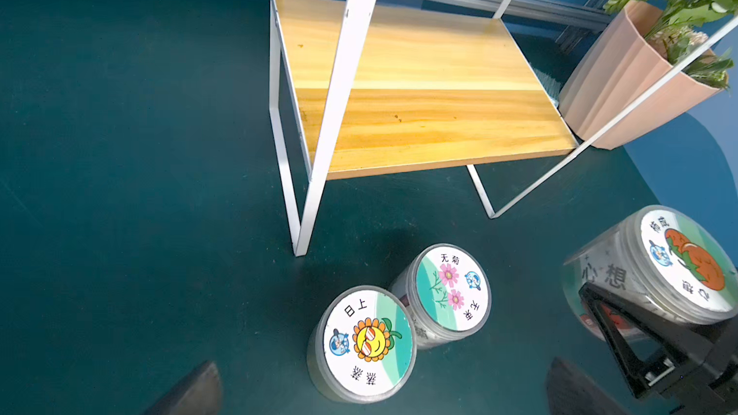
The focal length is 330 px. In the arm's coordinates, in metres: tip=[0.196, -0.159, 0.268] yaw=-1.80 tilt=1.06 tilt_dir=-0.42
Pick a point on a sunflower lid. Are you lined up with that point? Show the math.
Sunflower lid: pixel (368, 332)
Where the gripper would land if it went straight down: (298, 383)
Gap right in the picture: about 0.043 m
Gap up in the picture: about 0.032 m
Picture right, in the arm's axes = (cos(yaw), sin(yaw)) = (cos(-1.80), sin(-1.80)) = (-0.227, -0.974)
Picture up, in the arm's axes = (-sin(yaw), cos(yaw)) = (0.974, -0.227)
Move = gap right * picture right + gap up * picture up = 0.043 * (-0.227, -0.974) + 0.032 * (0.974, -0.227) = (0.021, -0.049) m
New position = tip + move = (0.196, -0.159) + (0.021, -0.049) = (0.217, -0.208) m
Distance to move = sqrt(0.021^2 + (-0.049)^2) = 0.053 m
Lined up (within 0.02 m)? 0.053 >= 0.02, so no
